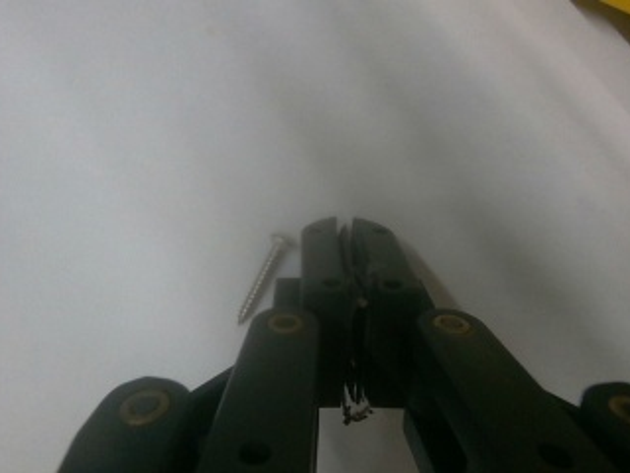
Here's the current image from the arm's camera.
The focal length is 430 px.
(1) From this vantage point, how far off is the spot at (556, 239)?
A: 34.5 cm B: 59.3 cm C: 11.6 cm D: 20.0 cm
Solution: C
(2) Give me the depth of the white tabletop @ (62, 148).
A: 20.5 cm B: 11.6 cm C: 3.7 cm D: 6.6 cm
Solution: B
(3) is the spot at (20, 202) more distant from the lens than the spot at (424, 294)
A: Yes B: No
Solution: A
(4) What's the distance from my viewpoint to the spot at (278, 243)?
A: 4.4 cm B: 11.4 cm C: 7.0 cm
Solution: B
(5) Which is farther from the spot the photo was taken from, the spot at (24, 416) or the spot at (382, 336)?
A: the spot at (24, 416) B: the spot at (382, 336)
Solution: A
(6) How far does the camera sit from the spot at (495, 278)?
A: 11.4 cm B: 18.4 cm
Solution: A
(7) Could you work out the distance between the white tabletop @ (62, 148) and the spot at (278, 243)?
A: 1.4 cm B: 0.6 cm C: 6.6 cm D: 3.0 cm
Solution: C
